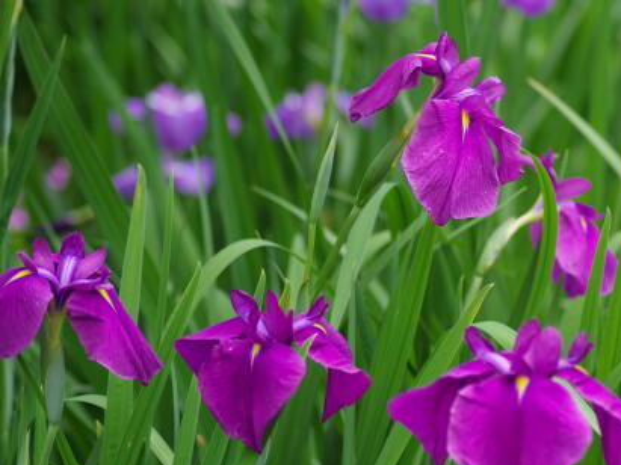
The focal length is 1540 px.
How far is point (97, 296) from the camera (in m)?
0.771
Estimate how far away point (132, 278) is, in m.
0.848
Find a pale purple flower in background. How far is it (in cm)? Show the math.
Position in the image: (177, 117)
Endpoints: (162, 83), (191, 147)
Size in the image = √((191 - 162)² + (147 - 83)²) = 70 px
True size ≈ 7.1 cm
Depth = focal length × true size / size in the image = 1540 × 7.1 / 70 = 156.2 cm
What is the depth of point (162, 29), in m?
2.116
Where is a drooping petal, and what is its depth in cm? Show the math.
Position in the image: (517, 435)
Endpoints: (449, 424), (588, 444)
Size in the image = √((588 - 449)² + (444 - 424)²) = 140 px
True size ≈ 6.2 cm
Depth = focal length × true size / size in the image = 1540 × 6.2 / 140 = 68.2 cm
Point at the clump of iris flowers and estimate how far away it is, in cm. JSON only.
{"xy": [522, 414], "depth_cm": 68.0}
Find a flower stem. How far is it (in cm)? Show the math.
Position in the image: (53, 366)
Endpoints: (53, 310), (55, 423)
Size in the image = √((55 - 53)² + (423 - 310)²) = 113 px
True size ≈ 5.7 cm
Depth = focal length × true size / size in the image = 1540 × 5.7 / 113 = 77.7 cm
